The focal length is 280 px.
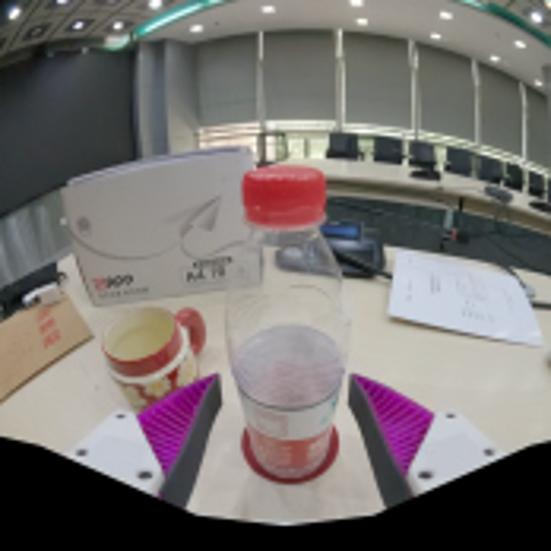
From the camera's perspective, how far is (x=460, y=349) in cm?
30.0

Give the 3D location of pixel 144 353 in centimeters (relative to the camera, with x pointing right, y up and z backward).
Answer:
(-11.7, -6.9, -21.9)

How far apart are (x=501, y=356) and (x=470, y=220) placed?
112.25 inches

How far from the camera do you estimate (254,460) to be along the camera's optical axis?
8.08 inches

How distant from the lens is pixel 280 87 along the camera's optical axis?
13.285 ft

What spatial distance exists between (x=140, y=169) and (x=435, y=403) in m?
0.467

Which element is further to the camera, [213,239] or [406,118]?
[406,118]

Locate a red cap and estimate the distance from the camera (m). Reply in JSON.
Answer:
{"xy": [283, 197], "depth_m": 0.092}

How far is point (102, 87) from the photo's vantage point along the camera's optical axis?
2.573m

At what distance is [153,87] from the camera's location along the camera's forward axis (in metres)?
3.376

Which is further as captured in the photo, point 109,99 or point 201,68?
point 201,68

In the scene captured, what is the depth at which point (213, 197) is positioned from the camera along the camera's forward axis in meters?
0.377

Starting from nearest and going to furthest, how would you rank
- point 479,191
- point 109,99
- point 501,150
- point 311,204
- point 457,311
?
point 311,204 < point 457,311 < point 479,191 < point 109,99 < point 501,150

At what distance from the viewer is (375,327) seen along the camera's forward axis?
1.182 feet

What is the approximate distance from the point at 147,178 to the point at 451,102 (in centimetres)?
555.0

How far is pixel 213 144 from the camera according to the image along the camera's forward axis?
4742mm

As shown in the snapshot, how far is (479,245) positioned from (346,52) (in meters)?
3.905

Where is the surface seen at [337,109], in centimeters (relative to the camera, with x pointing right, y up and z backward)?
(104.7, 289.5, -410.1)
